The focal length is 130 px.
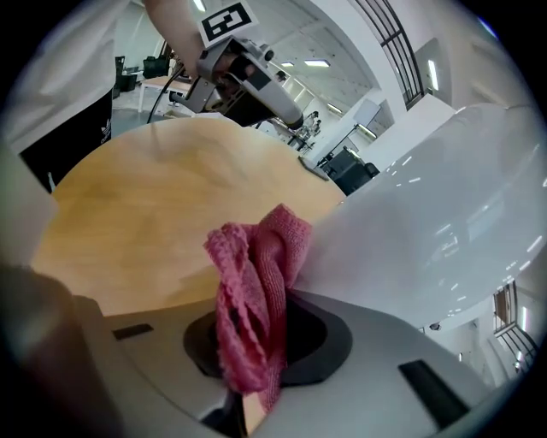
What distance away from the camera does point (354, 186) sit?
1.779 meters

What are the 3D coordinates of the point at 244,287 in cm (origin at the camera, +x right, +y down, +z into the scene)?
(-1.7, 4.0, 7.5)

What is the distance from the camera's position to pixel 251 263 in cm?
8.5

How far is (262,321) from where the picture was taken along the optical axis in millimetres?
73

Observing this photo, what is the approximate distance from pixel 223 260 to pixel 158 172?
0.143 m

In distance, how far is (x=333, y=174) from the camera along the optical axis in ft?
6.422

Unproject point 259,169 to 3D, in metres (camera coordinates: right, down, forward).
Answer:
(-0.023, -0.110, 0.248)

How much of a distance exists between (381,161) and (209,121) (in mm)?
3295

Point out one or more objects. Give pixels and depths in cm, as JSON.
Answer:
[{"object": "cloth", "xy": [253, 296], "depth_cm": 7.5}]

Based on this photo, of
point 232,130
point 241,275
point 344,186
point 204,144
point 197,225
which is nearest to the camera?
point 241,275

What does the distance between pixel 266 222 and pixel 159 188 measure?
126mm

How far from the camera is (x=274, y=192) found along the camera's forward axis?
9.18 inches

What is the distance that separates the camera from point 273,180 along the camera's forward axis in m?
0.256

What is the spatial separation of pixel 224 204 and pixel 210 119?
28.6 centimetres

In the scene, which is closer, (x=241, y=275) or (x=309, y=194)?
(x=241, y=275)

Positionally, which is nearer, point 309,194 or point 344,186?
point 309,194

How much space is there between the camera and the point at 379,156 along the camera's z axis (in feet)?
6.974

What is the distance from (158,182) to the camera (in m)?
0.116
